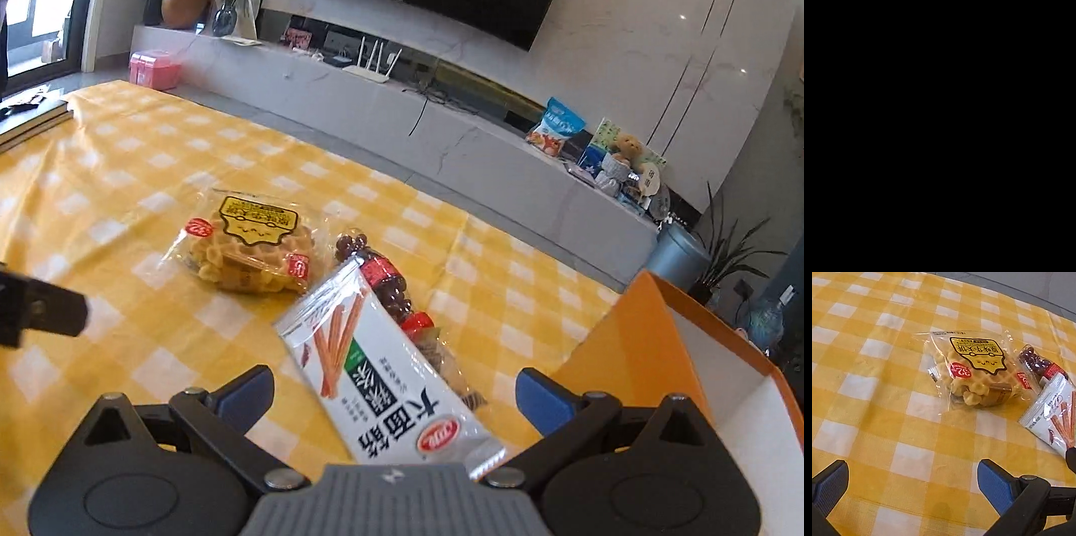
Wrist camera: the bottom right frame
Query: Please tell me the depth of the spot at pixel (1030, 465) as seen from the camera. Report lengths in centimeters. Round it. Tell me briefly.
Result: Seen from the camera, the spot at pixel (1030, 465) lies at a depth of 24 cm.
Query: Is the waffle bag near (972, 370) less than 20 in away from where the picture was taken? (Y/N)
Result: Y
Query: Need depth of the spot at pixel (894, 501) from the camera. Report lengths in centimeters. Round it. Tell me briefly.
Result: The spot at pixel (894, 501) has a depth from the camera of 19 cm.
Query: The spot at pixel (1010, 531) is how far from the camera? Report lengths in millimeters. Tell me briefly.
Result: The camera sees the spot at pixel (1010, 531) at a depth of 68 mm.
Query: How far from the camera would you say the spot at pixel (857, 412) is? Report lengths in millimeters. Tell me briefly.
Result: The spot at pixel (857, 412) appears at a camera distance of 224 mm.
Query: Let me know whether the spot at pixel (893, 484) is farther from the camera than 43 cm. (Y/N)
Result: N
